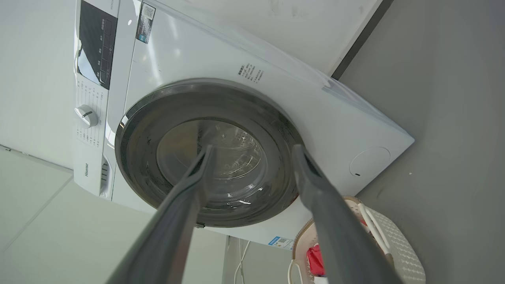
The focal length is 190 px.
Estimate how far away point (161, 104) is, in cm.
39.4
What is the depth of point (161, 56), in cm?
38.4
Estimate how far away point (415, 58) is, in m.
0.627
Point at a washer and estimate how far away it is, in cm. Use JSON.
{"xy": [188, 86], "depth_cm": 37.1}
